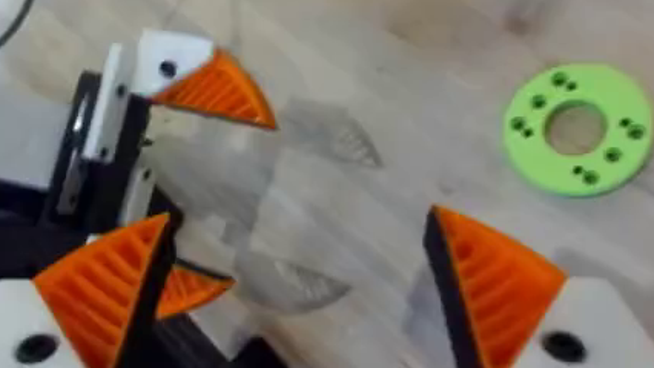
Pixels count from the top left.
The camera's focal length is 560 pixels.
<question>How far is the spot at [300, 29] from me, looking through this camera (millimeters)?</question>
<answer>about 500 mm</answer>
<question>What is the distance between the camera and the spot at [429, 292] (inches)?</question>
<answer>about 16.9 in</answer>
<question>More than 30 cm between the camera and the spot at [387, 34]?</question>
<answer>yes</answer>
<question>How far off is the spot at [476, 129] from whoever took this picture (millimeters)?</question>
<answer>about 429 mm</answer>
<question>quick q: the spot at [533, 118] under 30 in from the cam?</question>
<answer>yes</answer>
